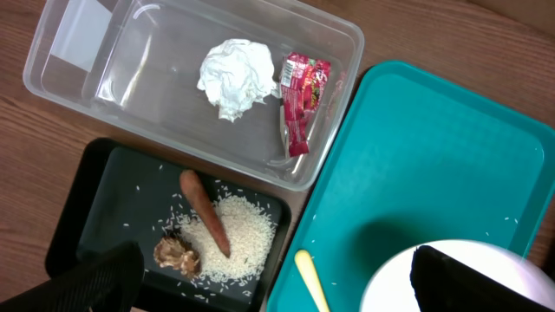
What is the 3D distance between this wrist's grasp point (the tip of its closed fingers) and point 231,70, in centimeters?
27.7

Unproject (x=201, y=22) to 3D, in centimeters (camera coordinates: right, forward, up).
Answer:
(-10.6, 38.5, 18.5)

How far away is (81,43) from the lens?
0.331 meters

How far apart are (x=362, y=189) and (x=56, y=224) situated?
421mm

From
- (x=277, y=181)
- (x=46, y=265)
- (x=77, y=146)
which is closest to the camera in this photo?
(x=277, y=181)

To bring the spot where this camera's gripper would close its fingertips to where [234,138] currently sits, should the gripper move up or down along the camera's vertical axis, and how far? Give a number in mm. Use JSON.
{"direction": "up", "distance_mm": 59}

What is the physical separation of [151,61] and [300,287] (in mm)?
373

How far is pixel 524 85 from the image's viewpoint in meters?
0.405

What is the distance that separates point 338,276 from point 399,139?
0.210 metres

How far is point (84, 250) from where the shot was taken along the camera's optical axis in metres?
0.379

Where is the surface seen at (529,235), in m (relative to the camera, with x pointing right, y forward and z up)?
(0.351, 0.390, -0.110)

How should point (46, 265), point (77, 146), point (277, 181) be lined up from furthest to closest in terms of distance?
point (77, 146)
point (46, 265)
point (277, 181)

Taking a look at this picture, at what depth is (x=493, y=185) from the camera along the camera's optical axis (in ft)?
1.308

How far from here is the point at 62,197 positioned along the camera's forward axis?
0.380 meters

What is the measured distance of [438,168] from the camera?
1.303 feet

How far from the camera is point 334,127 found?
0.291 metres

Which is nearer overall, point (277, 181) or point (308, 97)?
point (277, 181)

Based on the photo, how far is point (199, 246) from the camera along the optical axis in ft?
1.245

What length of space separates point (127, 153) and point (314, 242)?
11.15 inches

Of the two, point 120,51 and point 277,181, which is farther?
point 120,51

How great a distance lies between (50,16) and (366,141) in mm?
393

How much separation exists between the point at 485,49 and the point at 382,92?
166 millimetres

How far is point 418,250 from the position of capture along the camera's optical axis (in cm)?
9.2

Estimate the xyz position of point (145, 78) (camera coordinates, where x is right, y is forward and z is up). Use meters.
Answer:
(-0.183, 0.384, 0.108)

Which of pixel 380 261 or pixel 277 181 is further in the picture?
pixel 380 261

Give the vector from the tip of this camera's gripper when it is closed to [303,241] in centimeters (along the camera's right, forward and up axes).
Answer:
(3.4, 29.4, -8.3)

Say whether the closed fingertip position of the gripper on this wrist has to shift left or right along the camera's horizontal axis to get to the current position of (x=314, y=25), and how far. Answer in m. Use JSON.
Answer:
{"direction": "right", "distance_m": 0.041}
